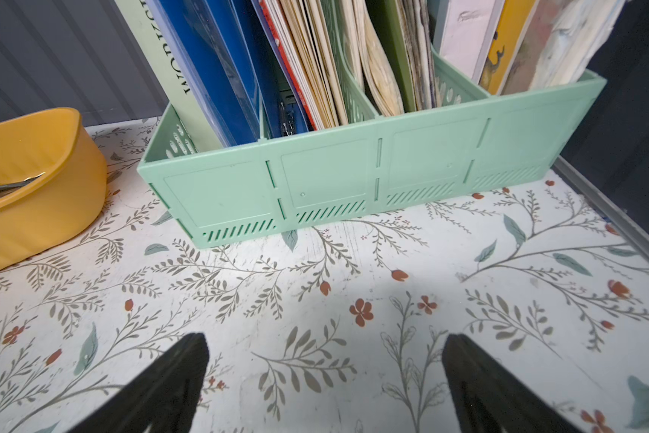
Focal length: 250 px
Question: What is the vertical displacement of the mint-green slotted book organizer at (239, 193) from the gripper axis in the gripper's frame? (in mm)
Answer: 5 mm up

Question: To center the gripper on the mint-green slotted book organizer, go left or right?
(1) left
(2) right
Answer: (1)

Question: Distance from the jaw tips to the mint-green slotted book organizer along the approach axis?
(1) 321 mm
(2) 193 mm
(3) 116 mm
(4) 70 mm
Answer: (3)

